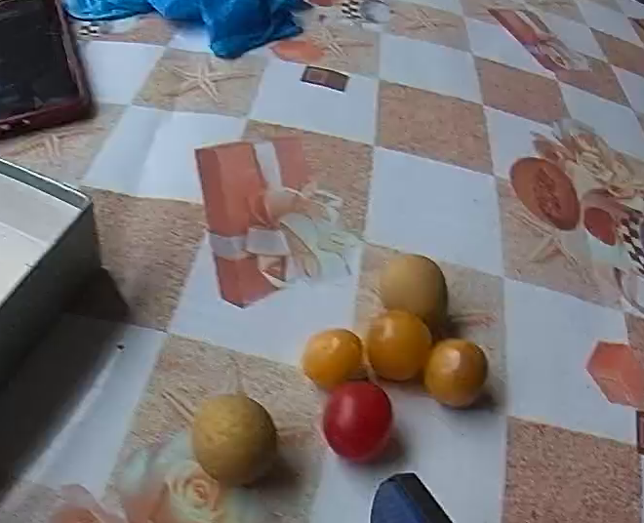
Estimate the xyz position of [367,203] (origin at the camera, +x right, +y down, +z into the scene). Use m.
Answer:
(0.021, -0.026, 0.267)

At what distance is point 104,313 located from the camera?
207mm

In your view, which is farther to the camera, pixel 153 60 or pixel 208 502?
pixel 153 60

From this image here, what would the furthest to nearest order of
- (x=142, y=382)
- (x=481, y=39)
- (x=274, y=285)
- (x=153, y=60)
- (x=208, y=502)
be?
(x=481, y=39), (x=153, y=60), (x=274, y=285), (x=142, y=382), (x=208, y=502)

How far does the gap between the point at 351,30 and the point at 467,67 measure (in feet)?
0.258

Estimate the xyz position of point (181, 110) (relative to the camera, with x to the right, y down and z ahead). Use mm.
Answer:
(-68, -78, 294)

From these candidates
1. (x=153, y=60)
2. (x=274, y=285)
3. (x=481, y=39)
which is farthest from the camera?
(x=481, y=39)

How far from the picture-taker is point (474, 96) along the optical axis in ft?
1.136

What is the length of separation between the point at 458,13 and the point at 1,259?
1.224ft

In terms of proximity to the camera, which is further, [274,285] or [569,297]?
[569,297]

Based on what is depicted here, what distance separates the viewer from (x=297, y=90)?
1.046 ft

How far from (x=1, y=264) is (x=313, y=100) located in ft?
0.593

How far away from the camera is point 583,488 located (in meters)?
0.193

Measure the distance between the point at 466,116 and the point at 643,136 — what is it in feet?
0.474

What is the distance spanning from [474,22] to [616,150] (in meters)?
0.149

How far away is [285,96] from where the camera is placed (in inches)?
12.29

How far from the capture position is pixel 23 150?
26.1 cm

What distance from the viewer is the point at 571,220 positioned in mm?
286

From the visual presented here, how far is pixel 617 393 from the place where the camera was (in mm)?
222

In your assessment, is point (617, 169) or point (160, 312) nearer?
point (160, 312)

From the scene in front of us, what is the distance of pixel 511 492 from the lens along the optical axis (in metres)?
0.188

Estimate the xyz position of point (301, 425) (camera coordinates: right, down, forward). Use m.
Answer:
(-0.006, 0.053, 0.192)

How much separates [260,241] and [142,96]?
0.120m
